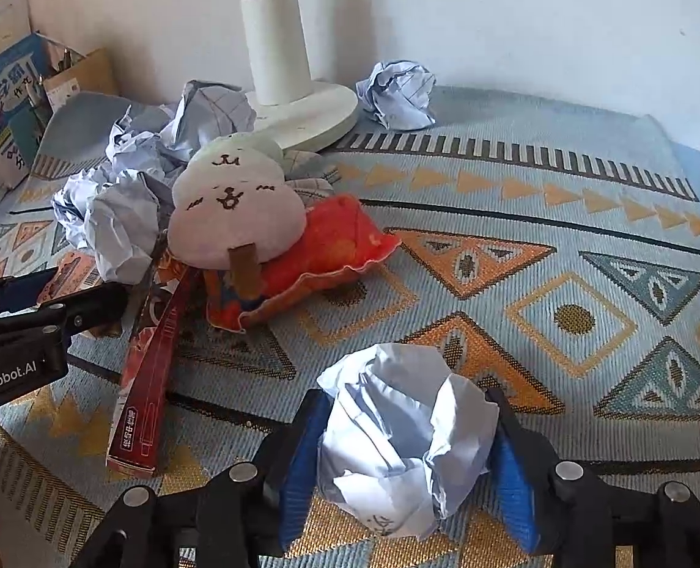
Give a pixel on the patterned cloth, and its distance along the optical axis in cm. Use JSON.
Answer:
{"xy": [580, 247], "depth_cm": 15.3}

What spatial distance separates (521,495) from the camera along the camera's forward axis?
0.218ft

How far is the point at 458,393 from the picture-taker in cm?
8.8

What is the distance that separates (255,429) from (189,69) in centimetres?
39.7

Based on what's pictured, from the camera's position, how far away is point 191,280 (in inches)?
6.32

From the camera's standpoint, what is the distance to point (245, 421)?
0.408 feet

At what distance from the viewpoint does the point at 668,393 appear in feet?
0.33

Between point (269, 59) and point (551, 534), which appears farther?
point (269, 59)

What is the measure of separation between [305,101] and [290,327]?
200 mm

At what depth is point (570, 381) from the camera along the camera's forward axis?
11.4cm

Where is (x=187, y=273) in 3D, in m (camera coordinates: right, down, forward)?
(-0.072, -0.005, 0.157)

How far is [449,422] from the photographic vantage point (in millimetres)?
83

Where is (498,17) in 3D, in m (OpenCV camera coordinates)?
(0.110, -0.217, 0.230)

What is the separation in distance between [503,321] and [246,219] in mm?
104

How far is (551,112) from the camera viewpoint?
0.25 m

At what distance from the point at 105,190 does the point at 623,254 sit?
0.835ft

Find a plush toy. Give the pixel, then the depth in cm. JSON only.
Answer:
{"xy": [233, 212], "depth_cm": 13.3}

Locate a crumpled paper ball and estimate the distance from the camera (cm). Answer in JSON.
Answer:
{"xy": [402, 437], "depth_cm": 8.8}

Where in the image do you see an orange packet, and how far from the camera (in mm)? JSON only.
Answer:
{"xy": [329, 247], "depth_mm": 150}

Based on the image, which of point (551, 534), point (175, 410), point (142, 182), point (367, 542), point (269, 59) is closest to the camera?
point (551, 534)

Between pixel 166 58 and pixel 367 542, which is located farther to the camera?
pixel 166 58
